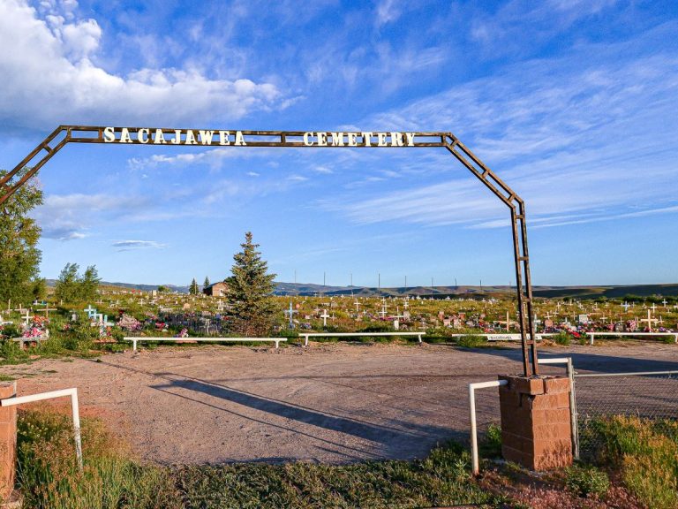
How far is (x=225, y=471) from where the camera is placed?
697cm

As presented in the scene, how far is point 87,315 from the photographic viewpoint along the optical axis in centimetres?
2563

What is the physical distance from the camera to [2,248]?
38298mm

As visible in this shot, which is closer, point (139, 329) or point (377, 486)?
point (377, 486)

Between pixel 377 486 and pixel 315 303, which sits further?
pixel 315 303

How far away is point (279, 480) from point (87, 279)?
42776 mm

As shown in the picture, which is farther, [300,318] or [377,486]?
[300,318]

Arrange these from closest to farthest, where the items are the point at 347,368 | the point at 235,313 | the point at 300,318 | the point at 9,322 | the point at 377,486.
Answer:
the point at 377,486
the point at 347,368
the point at 9,322
the point at 235,313
the point at 300,318

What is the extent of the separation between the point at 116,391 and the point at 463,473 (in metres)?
9.29

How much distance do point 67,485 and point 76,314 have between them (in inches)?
949

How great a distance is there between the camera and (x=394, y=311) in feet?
146

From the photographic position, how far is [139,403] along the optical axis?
11475 millimetres

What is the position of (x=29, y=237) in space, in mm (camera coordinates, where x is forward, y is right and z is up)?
(40269, -24155, 1329)

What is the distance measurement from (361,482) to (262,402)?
5.53 meters

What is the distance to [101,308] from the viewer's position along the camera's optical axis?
119 feet

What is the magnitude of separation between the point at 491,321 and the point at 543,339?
13.7 meters

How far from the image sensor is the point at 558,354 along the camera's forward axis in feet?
62.4

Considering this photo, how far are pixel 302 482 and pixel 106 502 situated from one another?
2.26 metres

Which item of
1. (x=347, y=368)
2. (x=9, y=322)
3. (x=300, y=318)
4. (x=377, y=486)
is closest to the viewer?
(x=377, y=486)

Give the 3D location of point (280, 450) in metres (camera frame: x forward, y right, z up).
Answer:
(8.13, -0.93, -3.08)

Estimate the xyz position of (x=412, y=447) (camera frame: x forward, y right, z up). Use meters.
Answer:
(8.17, 1.17, -3.05)

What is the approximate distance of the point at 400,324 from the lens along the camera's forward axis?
32412mm

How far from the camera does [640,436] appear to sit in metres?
7.19
